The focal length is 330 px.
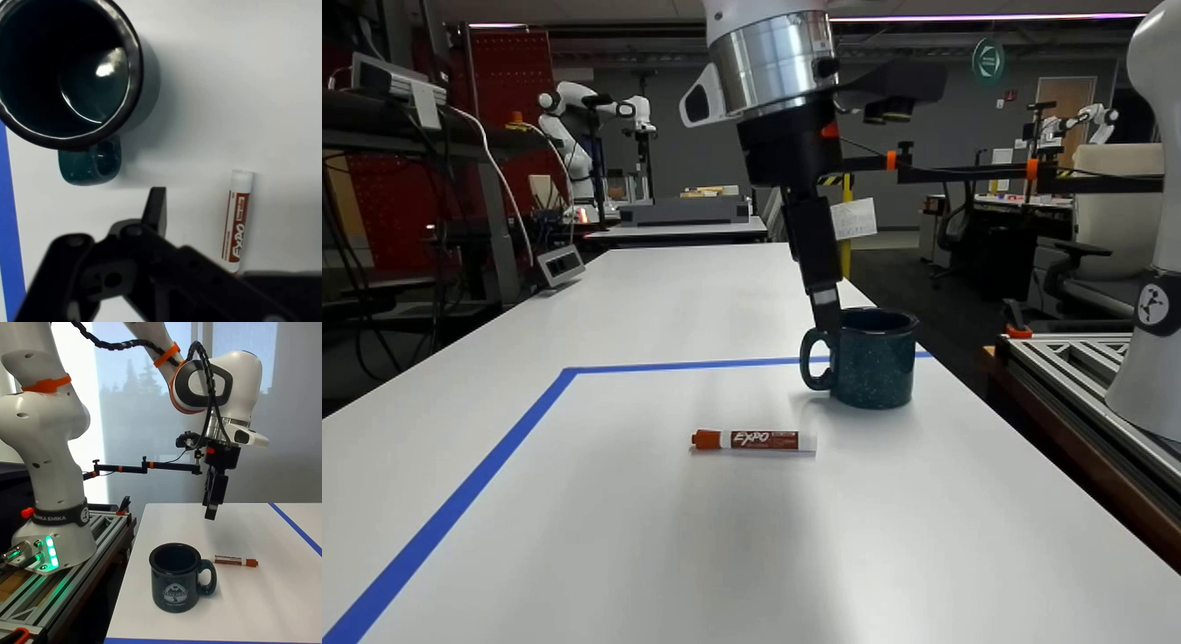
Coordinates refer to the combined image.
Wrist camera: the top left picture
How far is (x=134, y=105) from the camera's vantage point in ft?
0.68

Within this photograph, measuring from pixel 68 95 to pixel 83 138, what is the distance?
9.4 centimetres

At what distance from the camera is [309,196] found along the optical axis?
281mm

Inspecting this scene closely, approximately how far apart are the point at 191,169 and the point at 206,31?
0.394 ft

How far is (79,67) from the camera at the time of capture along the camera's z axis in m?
0.29

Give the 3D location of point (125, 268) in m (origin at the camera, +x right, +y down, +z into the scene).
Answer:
(-0.012, 0.037, 0.115)

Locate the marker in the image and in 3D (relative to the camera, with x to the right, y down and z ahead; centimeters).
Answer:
[237, 223], at (6.7, 5.4, 28.2)

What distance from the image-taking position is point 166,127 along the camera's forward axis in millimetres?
295

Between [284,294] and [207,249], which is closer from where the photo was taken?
[284,294]

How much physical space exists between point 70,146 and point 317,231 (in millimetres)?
222

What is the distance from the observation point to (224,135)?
0.941ft

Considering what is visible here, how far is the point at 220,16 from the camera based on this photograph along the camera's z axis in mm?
273

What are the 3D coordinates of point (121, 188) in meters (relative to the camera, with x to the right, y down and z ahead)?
(-0.036, 0.025, 0.312)

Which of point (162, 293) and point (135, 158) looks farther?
point (135, 158)

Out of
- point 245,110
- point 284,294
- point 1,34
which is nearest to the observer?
point 284,294

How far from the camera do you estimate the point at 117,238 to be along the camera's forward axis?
4.56 inches

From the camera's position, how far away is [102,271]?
11.3 centimetres

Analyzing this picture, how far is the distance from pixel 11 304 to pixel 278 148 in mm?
311
